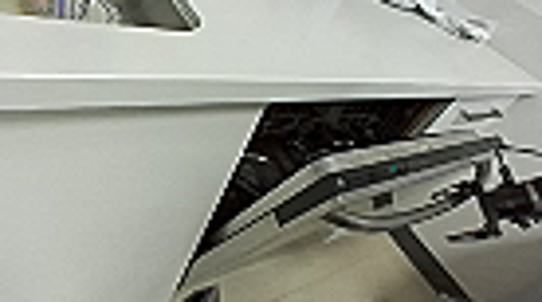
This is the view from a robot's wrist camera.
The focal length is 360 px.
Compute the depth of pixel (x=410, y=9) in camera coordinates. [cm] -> 110.9 cm
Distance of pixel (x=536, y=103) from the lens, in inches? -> 47.1 in
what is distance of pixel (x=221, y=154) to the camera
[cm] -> 60.4 cm
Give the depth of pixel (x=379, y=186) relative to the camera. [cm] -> 57.2 cm
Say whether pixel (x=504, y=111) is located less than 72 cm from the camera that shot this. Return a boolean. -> false
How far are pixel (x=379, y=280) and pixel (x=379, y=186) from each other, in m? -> 1.131 m
